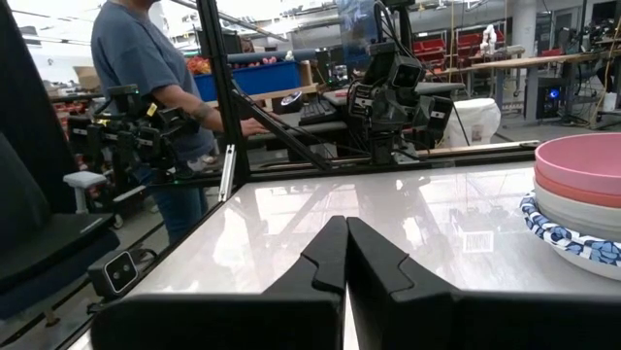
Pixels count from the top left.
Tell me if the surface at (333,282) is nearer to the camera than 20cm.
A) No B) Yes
B

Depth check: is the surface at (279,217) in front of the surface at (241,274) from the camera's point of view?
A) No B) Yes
A

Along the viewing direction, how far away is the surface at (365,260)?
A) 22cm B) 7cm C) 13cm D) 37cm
B

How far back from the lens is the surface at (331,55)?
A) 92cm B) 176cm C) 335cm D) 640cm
C

